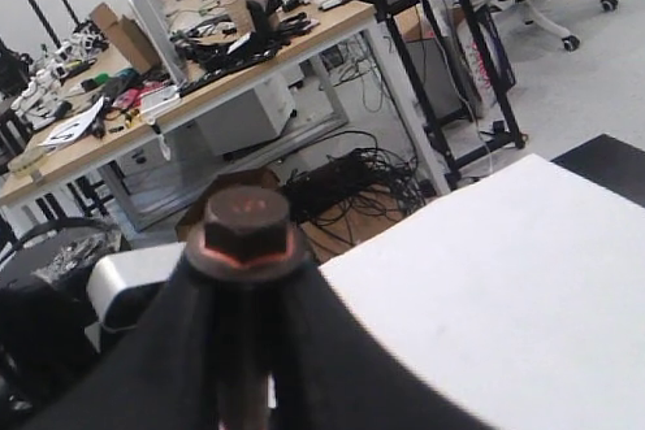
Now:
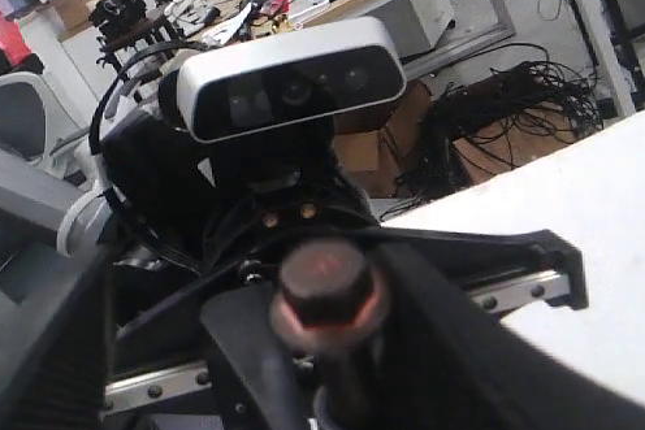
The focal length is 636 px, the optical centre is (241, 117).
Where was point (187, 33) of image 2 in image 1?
[37, 126]
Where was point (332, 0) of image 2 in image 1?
[182, 95]
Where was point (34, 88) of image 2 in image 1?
out of view
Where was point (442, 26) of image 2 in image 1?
[286, 116]
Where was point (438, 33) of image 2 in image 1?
[283, 121]
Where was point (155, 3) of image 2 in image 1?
[1, 96]
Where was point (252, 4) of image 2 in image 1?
[105, 98]
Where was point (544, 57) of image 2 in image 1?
[373, 144]
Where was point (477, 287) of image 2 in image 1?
hidden
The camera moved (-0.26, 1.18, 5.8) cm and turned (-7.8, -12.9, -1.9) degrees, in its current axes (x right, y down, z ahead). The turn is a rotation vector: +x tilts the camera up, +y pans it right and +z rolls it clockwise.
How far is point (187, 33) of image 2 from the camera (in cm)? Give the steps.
In image 1: (37, 126)
Lens distortion: small
With the camera's turn undone = (37, 126) rotated by (7.8, 12.9, 1.9) degrees = (187, 36)
Parallax in y = 36 − 33 = 3 px, too small to triangulate
Depth ≈ 241.9 cm
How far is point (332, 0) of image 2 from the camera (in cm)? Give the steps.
In image 1: (182, 95)
Lens distortion: small
With the camera's turn undone = (182, 95) rotated by (7.8, 12.9, 1.9) degrees = (328, 7)
Parallax in y = 7 − 0 = 7 px, too small to triangulate
Depth ≈ 176.3 cm
